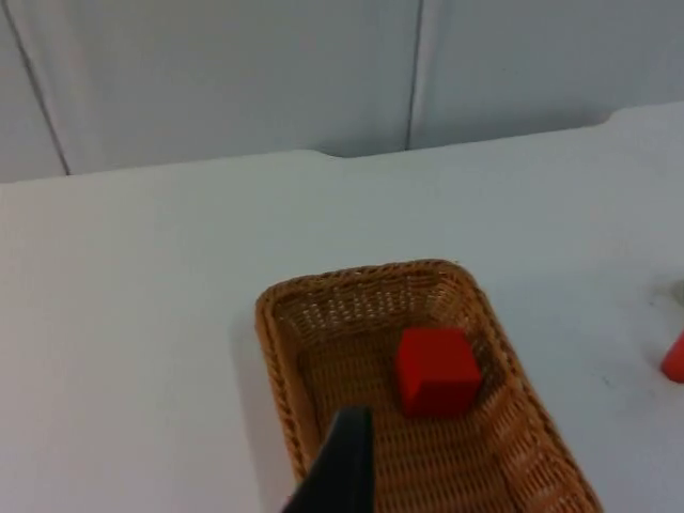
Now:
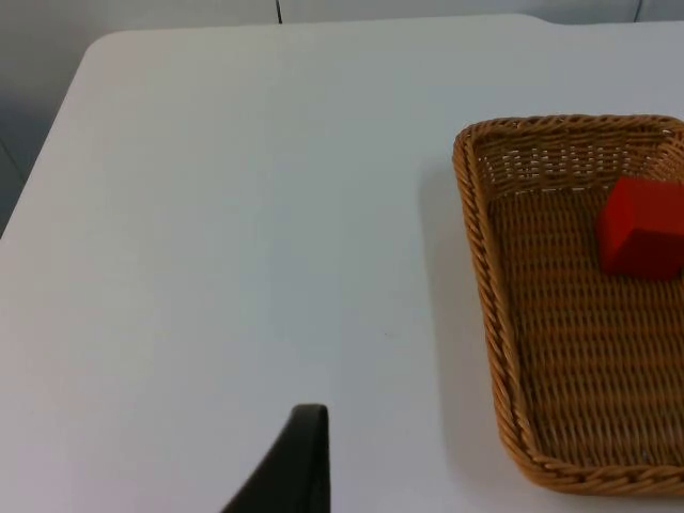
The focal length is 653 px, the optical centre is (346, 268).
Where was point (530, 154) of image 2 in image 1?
[328, 306]
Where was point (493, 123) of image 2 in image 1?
[289, 284]
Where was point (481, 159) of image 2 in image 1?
[283, 319]
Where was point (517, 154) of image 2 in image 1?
[316, 307]
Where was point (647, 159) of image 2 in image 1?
[428, 297]
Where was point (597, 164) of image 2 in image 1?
[388, 306]
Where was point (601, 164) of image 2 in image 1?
[391, 305]
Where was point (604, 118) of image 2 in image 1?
[386, 267]
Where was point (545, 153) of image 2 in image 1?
[341, 303]
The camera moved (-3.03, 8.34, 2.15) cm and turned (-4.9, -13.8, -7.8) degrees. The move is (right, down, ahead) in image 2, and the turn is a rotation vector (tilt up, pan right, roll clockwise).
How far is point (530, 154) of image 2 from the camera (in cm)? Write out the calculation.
Match in image 1: (328, 306)
Lens distortion: small
Corrected for the turn = (328, 306) rotated by (4.9, 13.8, 7.8) degrees = (486, 258)
Parallax in y = 258 - 154 = 104 px
Pixels from centre = 258 - 268 = -10 px
Depth = (focal length · move down - pixels from centre · move ahead) / parallax = (653 · 8.34 - (-10) · 2.15) / 104 = (5446.02 - (-21.5)) / 104 = 5467.52 / 104 = 52.6 cm
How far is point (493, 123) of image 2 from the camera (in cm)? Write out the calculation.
Match in image 1: (289, 284)
Lens distortion: small
Corrected for the turn = (289, 284) rotated by (4.9, 13.8, 7.8) degrees = (449, 231)
Parallax in y = 231 - 123 = 108 px
Pixels from centre = 231 - 268 = -37 px
Depth = (focal length · move down - pixels from centre · move ahead) / parallax = (653 · 8.34 - (-37) · 2.15) / 108 = (5446.02 - (-79.55)) / 108 = 5525.57 / 108 = 51.2 cm
